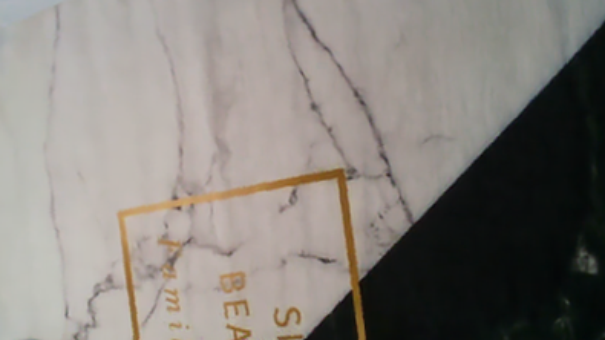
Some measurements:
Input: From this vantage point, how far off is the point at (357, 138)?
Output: 16.2 in
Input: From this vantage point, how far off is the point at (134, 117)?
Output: 18.5 in
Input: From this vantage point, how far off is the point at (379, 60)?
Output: 15.9 in
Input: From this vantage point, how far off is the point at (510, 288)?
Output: 15.3 in
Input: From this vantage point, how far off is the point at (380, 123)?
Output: 16.0 in
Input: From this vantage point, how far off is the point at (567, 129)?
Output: 14.6 in
